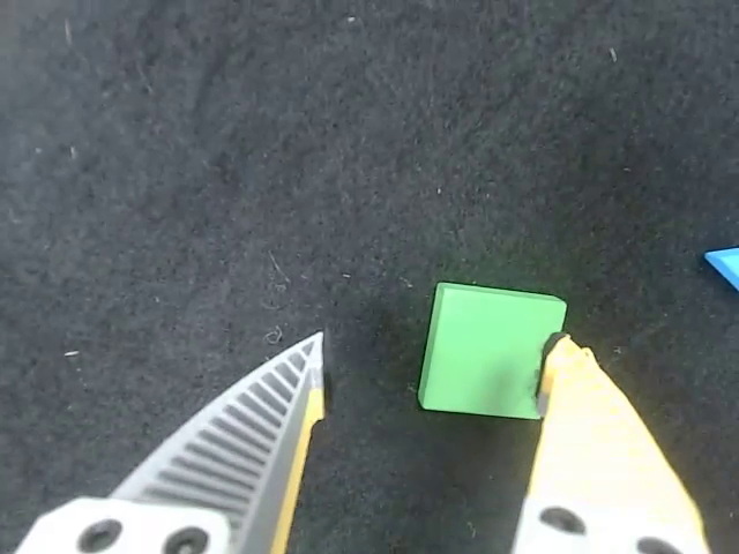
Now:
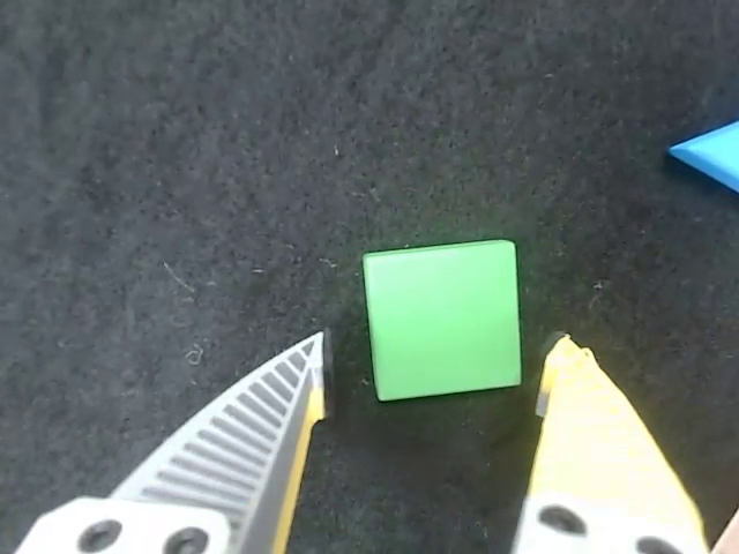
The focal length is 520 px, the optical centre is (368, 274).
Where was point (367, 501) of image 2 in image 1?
[386, 488]
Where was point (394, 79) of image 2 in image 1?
[502, 141]
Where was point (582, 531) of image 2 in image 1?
on the gripper
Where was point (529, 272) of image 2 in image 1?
[567, 328]
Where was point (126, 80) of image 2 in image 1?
[276, 85]
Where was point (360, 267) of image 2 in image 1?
[432, 292]
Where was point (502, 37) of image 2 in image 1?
[598, 129]
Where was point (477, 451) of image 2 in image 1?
[487, 465]
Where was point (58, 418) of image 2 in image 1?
[140, 363]
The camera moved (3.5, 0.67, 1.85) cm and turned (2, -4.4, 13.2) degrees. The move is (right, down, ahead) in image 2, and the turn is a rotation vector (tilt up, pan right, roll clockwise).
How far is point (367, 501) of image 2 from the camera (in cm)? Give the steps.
Same point in image 1: (386, 488)
Lens distortion: small
Corrected for the turn = (386, 488) rotated by (-2, 4.4, -13.2) degrees = (478, 497)
Parallax in x = 478 - 367 = 111 px
Pixels from centre = 478 - 368 = 110 px
Depth = (focal length × move right - pixels from centre × move ahead) / parallax = (520 × 3.5 - 110 × 1.85) / 111 = (1820 - 203.5) / 111 = 1616.5 / 111 = 14.6 cm
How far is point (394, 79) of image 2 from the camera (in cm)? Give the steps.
Same point in image 1: (502, 141)
Lens distortion: small
Corrected for the turn = (502, 141) rotated by (-2, 4.4, -13.2) degrees = (511, 126)
Parallax in x = 511 - 394 = 117 px
Pixels from centre = 511 - 368 = 143 px
Depth = (focal length × move right - pixels from centre × move ahead) / parallax = (520 × 3.5 - 143 × 1.85) / 117 = (1820 - 264.55) / 117 = 1555.45 / 117 = 13.3 cm
